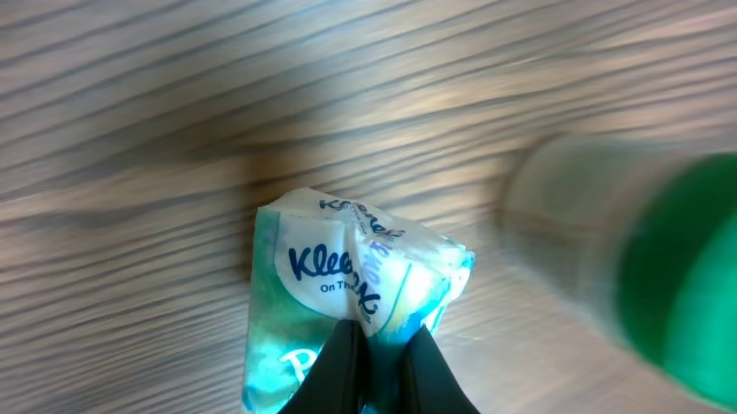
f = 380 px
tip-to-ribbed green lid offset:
7 cm to the right, 1 cm up and 0 cm forward.
